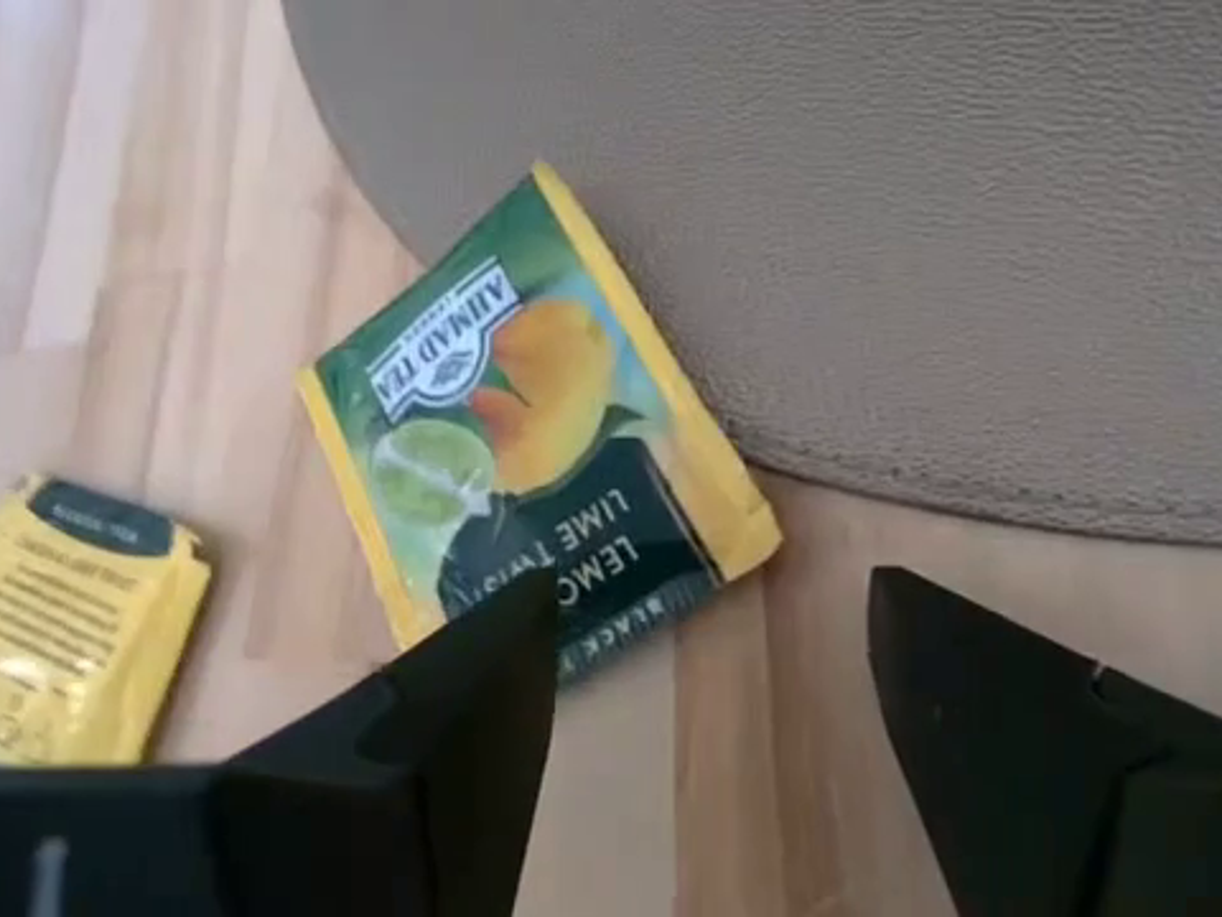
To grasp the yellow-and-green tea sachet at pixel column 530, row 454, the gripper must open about 2 inches.
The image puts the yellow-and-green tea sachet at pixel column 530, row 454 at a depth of 5 inches.
